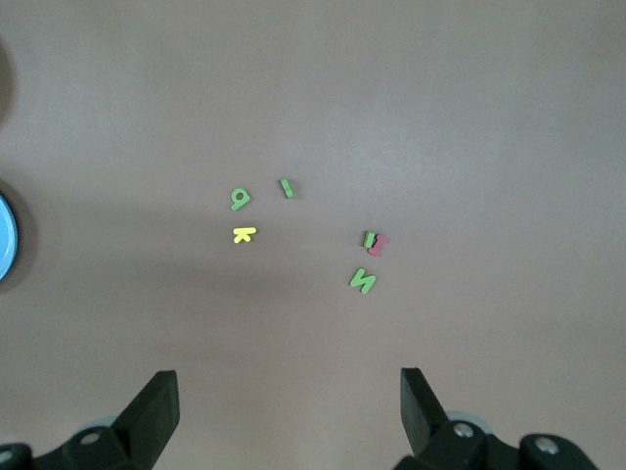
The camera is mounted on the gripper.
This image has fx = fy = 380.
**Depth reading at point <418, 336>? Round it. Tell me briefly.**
The depth of point <418, 336> is 60 cm.

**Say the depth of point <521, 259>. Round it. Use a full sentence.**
In this image, the depth of point <521, 259> is roughly 58 cm.

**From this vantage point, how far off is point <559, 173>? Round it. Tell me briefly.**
The scene depth at point <559, 173> is 56 cm.

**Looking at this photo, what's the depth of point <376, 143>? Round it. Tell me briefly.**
From the lens, point <376, 143> is about 55 cm away.

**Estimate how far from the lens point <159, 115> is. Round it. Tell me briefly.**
Point <159, 115> appears at a camera distance of 55 cm.

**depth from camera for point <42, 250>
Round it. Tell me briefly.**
The camera is separated from point <42, 250> by 58 cm.

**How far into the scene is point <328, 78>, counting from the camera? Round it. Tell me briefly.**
The distance between the lens and point <328, 78> is 54 cm.

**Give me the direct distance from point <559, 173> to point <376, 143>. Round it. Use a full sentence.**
The vector from point <559, 173> to point <376, 143> has a length of 28 cm.

